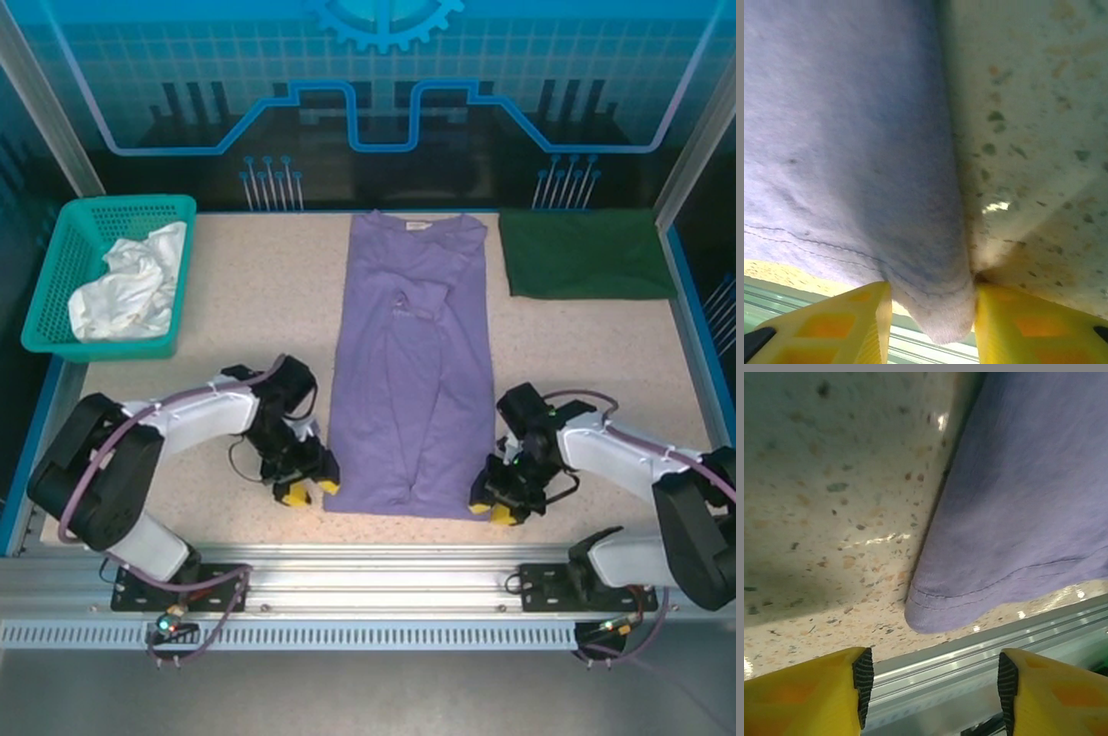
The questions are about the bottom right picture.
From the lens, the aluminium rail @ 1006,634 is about 19.6 centimeters away.
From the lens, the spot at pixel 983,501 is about 7.8 centimeters away.
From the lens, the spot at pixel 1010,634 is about 20.0 centimeters away.
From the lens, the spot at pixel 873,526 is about 7.7 centimeters away.
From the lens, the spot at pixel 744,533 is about 6.4 centimeters away.
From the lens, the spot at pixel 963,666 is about 21.3 centimeters away.
